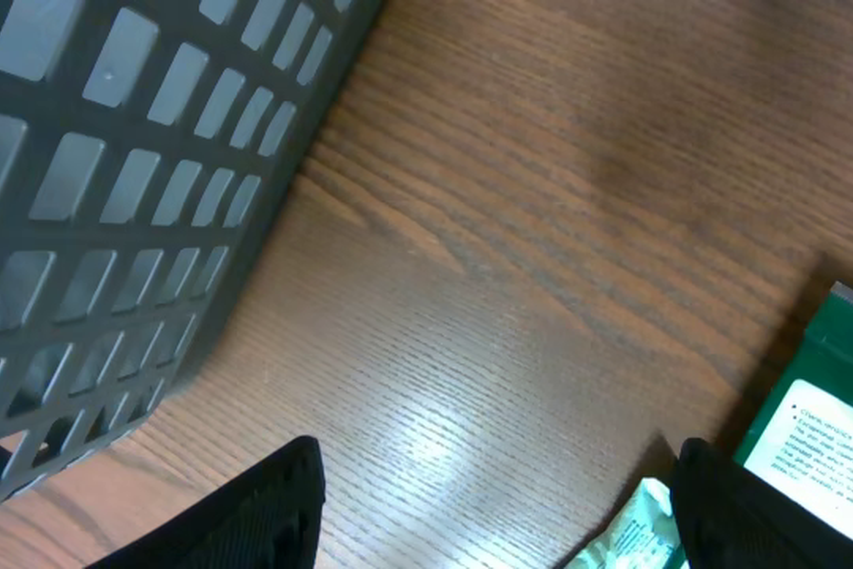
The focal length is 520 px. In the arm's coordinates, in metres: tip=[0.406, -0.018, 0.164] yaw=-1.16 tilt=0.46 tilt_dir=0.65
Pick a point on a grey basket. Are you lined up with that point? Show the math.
Grey basket: pixel (158, 97)
Spot straight below the gripper: (531, 347)
Offset right in the picture ~ -0.108 m
Offset up in the picture ~ 0.090 m
Picture right, in the arm's axes = (cos(yaw), sin(yaw)) = (cos(-1.16), sin(-1.16)) = (0.399, -0.917)
Picture up, in the arm's axes = (-sin(yaw), cos(yaw)) = (0.917, 0.399)
Move = offset right * picture right + offset up * picture up = -0.108 * (0.399, -0.917) + 0.090 * (0.917, 0.399) = (0.039, 0.135) m
Target = tip + move = (0.406, -0.018) + (0.039, 0.135) = (0.445, 0.117) m
Length of the move = sqrt(0.039**2 + 0.135**2) = 0.141 m
Lined up (within 0.02 m)? 0.141 >= 0.02, so no
